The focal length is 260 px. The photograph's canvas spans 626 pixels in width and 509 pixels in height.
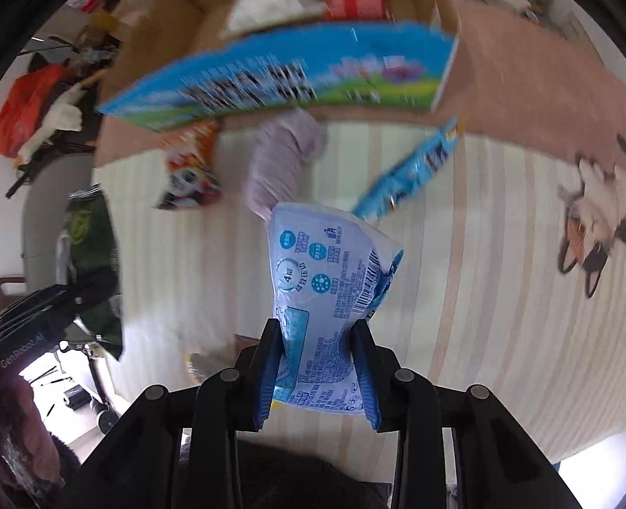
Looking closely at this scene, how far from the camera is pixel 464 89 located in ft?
0.604

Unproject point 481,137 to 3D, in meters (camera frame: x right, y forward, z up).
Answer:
(0.159, 0.186, 0.113)

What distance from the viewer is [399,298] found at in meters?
0.218

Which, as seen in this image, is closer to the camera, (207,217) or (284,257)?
(284,257)

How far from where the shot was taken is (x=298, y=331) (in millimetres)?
100

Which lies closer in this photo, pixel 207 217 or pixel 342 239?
pixel 342 239

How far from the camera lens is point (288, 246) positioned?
0.097m

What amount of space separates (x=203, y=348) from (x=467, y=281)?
0.296 meters

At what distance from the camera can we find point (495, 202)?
0.189 metres

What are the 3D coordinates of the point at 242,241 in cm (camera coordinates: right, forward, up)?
(-7.1, 25.1, 1.4)

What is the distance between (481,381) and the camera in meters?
0.199

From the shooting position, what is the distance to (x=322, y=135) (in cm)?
22.4

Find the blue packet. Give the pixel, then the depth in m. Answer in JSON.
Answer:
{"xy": [328, 307], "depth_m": 0.099}

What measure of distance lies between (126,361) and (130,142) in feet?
1.168

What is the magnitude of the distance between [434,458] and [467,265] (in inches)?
7.82

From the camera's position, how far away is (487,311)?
0.646 ft

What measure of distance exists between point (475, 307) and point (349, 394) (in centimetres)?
16.3

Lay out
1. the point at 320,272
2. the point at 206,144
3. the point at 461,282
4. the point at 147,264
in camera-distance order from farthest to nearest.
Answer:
the point at 147,264, the point at 206,144, the point at 461,282, the point at 320,272
